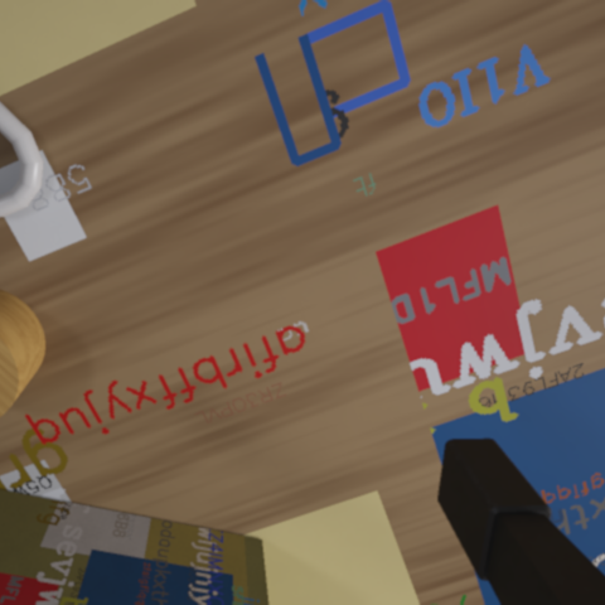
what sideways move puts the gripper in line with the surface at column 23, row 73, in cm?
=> 4.7 cm to the left
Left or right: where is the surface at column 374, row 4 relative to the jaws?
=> right
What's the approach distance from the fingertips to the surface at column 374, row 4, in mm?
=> 80 mm
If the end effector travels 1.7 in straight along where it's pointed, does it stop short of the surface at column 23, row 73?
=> yep
